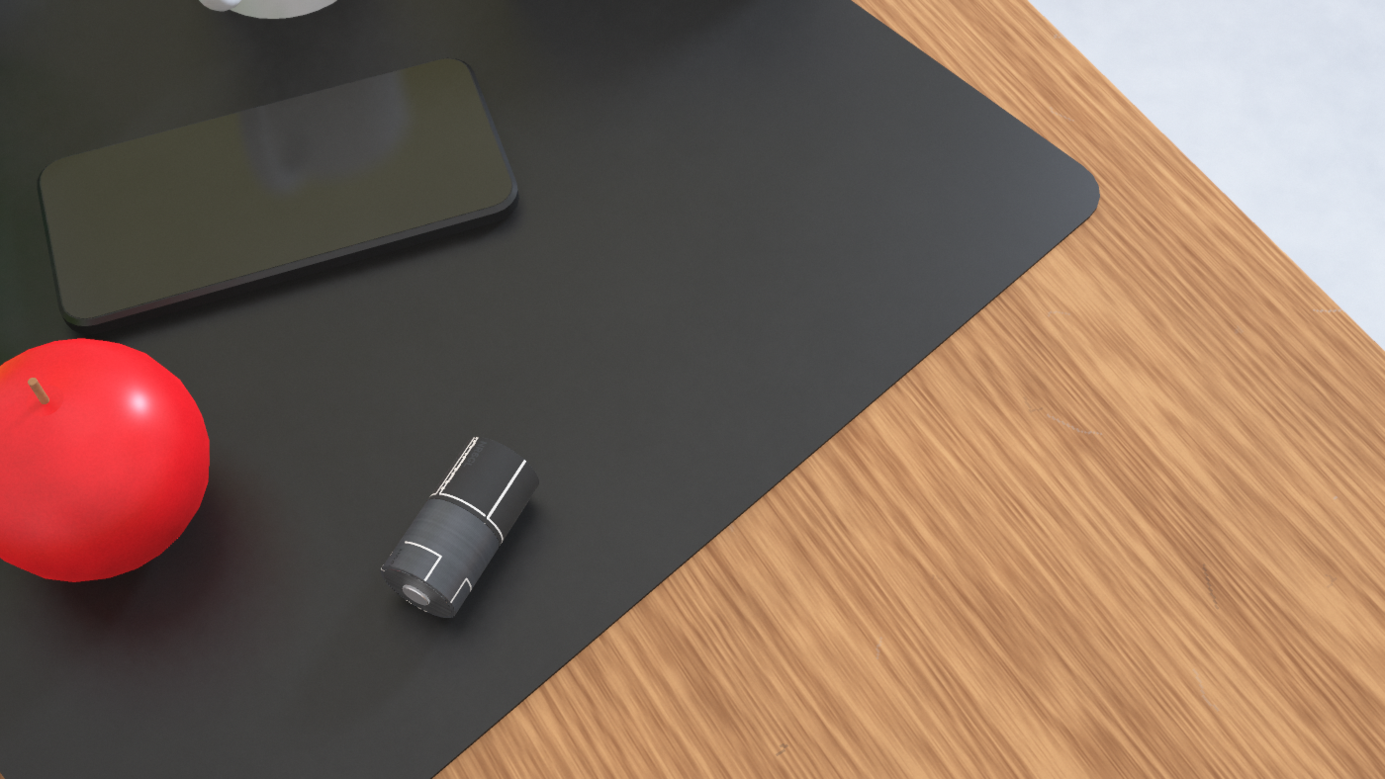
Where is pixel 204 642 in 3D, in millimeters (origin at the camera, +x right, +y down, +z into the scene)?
(-147, 76, 492)

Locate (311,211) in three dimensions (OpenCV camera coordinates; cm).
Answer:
(-13.3, -6.2, 56.9)

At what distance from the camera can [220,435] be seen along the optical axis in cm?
53.1

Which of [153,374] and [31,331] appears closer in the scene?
[153,374]

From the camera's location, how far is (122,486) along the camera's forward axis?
0.459 meters

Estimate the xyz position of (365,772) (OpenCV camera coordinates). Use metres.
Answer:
(-0.094, 0.110, 0.470)

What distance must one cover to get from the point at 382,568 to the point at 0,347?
0.169 meters

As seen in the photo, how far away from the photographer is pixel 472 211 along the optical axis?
56.9 centimetres

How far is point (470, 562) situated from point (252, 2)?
0.264m

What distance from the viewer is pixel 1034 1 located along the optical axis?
192.6 centimetres

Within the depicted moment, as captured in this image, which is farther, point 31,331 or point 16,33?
point 16,33

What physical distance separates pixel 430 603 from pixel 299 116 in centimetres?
20.5

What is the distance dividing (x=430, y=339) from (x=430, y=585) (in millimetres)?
106

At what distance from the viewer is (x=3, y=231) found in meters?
0.576

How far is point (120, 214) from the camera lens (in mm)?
569

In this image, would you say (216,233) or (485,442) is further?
(216,233)

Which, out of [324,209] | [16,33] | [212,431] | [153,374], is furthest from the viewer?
[16,33]

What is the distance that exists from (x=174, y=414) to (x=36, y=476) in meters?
0.042

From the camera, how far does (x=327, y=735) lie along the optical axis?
0.476 m

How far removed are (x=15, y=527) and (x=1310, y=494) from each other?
0.389 metres

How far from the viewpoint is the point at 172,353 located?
0.548 metres

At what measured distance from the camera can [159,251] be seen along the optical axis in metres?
0.560

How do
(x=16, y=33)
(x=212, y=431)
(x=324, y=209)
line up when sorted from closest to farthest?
(x=212, y=431) < (x=324, y=209) < (x=16, y=33)
